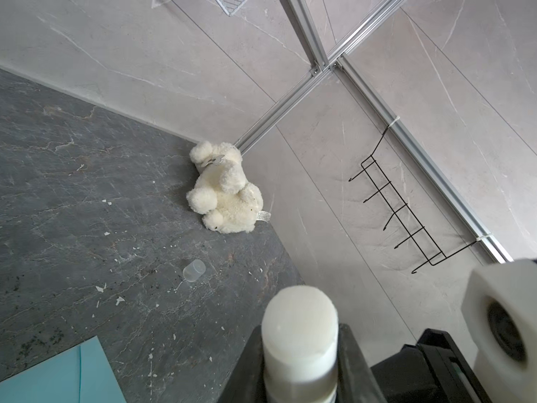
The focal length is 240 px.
Scanning the picture right to left like Arabic text, which would you reach first, the envelope or the plush toy?
the plush toy
Which of the plush toy or the envelope would a wiper moving upward from the image's bottom border reach sooner?
the envelope
If the hand sits mid-frame, which side of it, right or left, has less room to spare because of the envelope?
left
In a top-to-bottom list of what's in the photo, would the envelope be placed after the plush toy?
yes
